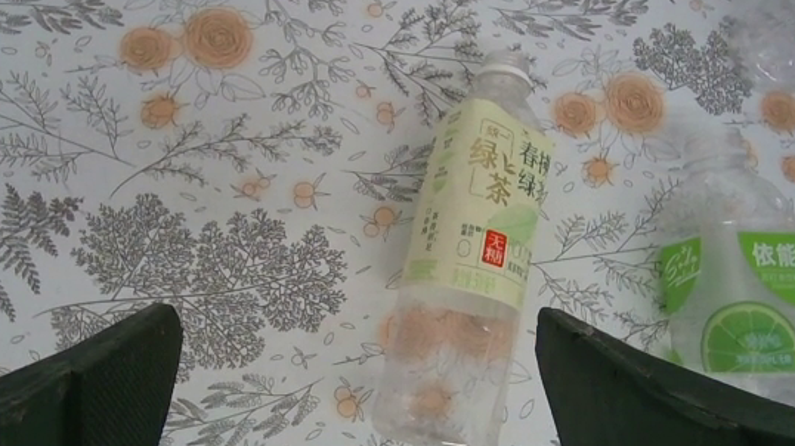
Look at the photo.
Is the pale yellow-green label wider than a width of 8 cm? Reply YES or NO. NO
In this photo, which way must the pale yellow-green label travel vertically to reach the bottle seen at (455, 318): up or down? down
